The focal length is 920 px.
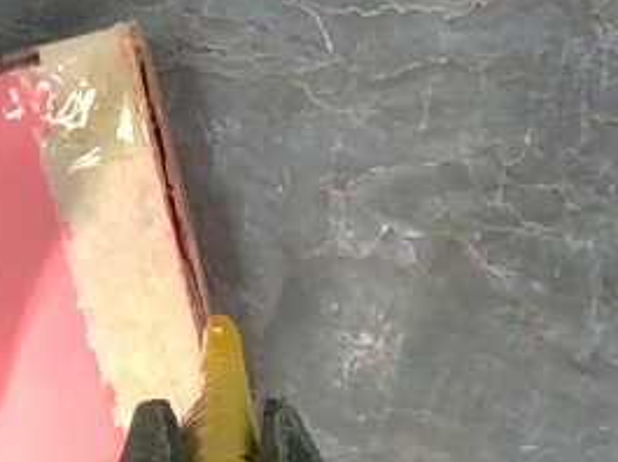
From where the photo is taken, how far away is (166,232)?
21.8cm

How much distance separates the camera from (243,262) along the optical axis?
0.245m

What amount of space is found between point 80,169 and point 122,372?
0.050 metres

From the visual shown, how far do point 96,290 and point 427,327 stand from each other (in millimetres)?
90

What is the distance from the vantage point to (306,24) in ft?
0.795

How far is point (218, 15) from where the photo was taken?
0.241m

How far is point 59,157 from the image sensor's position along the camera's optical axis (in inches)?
8.48

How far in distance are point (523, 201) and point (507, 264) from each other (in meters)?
0.017

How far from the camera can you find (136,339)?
219 mm

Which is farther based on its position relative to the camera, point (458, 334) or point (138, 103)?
point (458, 334)

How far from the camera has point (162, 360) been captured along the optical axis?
219 millimetres

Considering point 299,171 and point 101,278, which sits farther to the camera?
point 299,171

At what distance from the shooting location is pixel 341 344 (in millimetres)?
248

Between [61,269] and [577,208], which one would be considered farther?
[577,208]

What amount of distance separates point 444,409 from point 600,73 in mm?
97

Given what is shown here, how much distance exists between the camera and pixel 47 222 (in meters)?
0.216

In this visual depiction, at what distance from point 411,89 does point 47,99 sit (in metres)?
0.093

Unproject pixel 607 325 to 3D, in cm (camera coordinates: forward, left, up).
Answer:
(25.1, -8.0, -2.6)

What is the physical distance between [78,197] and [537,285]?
4.84 inches

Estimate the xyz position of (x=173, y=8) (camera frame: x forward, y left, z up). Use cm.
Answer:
(24.0, 3.5, 5.7)

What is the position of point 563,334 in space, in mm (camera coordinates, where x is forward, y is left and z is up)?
(250, -68, -28)
